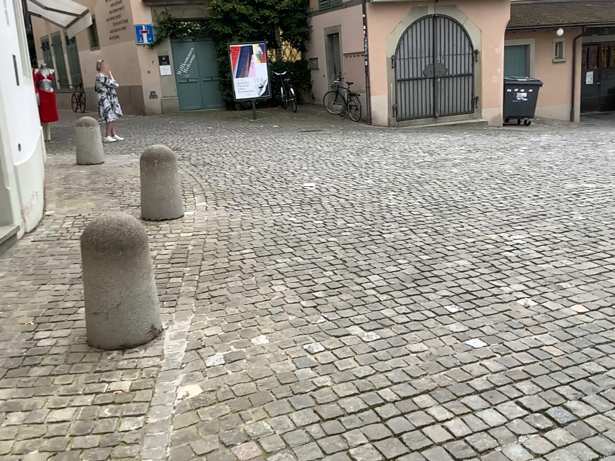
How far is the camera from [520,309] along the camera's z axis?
12.1ft

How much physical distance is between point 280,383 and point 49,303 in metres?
1.85

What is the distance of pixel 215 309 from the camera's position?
3.83 metres

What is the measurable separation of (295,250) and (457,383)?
2.22 m

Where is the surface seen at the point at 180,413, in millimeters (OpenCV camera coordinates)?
(-542, 776, 2720)

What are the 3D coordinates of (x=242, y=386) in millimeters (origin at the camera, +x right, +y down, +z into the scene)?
(-298, 711, 2909)

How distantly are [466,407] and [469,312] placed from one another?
3.53ft

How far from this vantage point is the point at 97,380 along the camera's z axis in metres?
3.04

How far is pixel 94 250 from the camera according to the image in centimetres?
334

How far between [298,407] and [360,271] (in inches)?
71.2

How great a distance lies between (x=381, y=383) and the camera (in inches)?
114

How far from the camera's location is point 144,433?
8.49 feet

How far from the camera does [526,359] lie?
10.1 ft

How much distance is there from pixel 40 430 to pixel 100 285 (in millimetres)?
899

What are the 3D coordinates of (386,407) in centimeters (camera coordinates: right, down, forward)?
(34, 75, 269)

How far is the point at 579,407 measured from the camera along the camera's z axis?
265cm

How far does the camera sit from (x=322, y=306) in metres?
3.81
